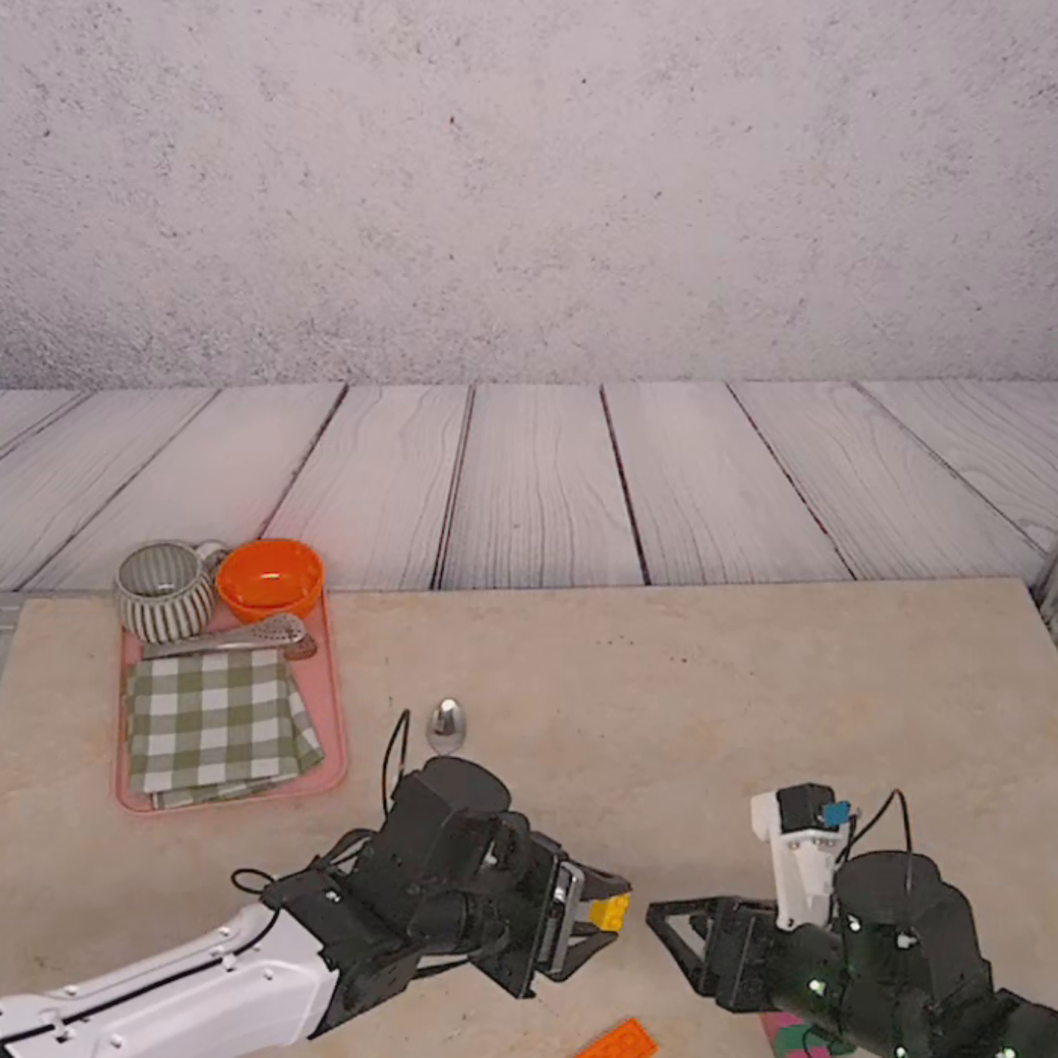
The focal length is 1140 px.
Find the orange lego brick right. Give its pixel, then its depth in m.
(613, 1057), 0.902 m
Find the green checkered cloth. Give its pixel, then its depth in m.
(204, 725), 1.118 m
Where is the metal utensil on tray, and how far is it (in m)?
(284, 636), 1.139 m
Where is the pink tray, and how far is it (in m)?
(319, 676), 1.157 m
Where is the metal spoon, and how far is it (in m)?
(447, 725), 1.103 m
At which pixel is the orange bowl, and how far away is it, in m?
(264, 581), 1.206 m
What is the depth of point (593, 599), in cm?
124.3
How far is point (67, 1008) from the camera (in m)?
0.495
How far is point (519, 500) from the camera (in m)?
1.186
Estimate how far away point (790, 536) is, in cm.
122.4
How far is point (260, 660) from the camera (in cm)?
115.5
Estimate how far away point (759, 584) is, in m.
1.267
